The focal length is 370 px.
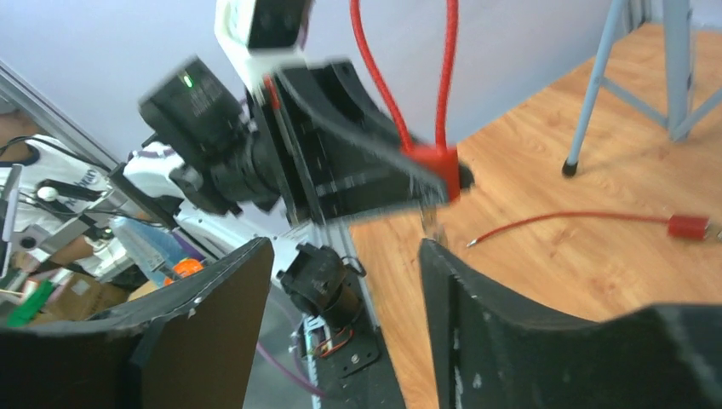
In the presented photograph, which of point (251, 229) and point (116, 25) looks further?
point (116, 25)

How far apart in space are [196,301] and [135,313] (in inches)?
0.49

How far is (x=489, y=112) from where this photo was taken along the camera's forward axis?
0.788 metres

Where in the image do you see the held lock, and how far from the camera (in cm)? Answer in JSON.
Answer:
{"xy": [434, 162], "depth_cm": 19.0}

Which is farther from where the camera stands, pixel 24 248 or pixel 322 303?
pixel 24 248

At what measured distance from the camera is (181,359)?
0.248 ft

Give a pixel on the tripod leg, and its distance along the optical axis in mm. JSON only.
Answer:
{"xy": [596, 85], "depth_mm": 448}

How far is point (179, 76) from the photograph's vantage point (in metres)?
0.258

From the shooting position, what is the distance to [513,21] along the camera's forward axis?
2.301 ft

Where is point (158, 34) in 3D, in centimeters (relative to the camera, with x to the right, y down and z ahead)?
(-32.6, -27.5, 59.4)

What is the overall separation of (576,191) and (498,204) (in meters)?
0.112

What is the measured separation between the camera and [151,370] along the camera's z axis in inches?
2.57

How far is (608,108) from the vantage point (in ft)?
1.988

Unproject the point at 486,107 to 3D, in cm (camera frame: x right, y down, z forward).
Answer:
(27.7, -20.3, 78.1)

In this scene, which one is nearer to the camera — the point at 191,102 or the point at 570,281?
the point at 191,102

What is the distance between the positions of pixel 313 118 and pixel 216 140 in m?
0.112

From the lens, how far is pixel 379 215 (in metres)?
0.213

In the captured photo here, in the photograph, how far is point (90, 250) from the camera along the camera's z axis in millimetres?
1288

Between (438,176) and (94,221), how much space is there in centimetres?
78.1
